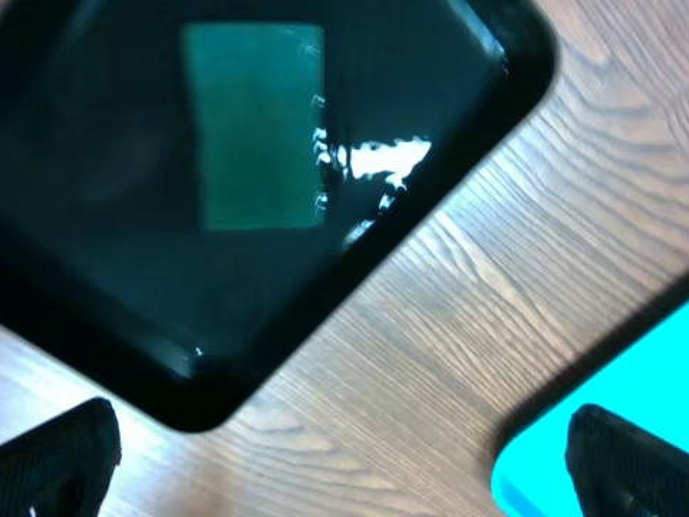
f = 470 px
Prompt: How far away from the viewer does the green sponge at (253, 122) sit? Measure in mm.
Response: 207 mm

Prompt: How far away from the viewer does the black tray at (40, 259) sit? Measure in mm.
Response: 249 mm

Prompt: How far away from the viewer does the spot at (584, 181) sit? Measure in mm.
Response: 273 mm

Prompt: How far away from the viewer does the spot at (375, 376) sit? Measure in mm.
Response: 301 mm

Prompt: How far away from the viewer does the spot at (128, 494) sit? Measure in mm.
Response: 310 mm

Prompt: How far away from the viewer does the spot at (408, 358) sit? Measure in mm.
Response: 299 mm

